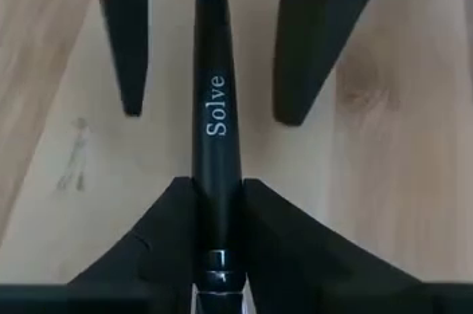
<question>Compute the x-y correction (tool frame, no approach) needed to point the gripper at the black handle @ 211,163. Answer in a sentence.</question>
<answer>Go 0.002 m to the left and 0.011 m up.</answer>
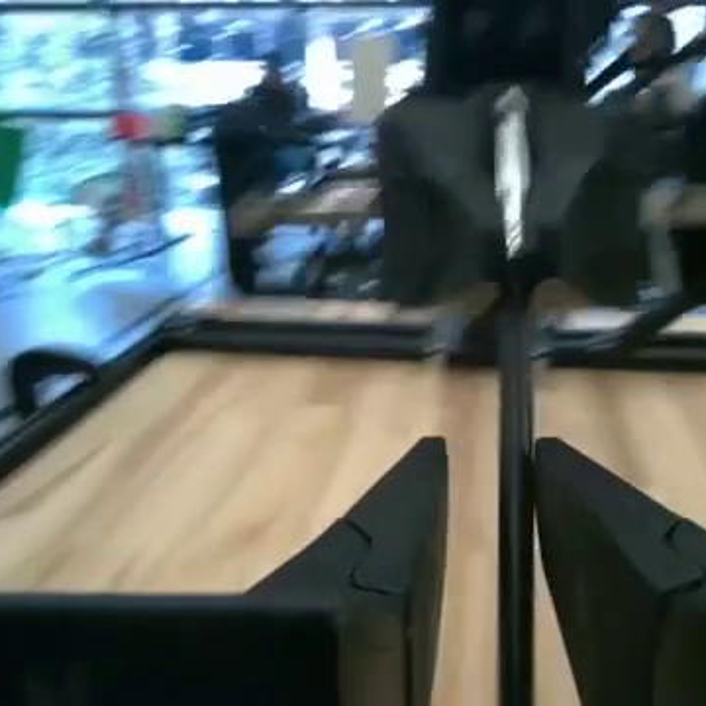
<question>Compute the x-y correction (tool frame, no approach) needed to point the gripper at the brush @ 512,353. Answer in a sentence.</question>
<answer>Go 0.004 m to the right and 0.015 m up.</answer>
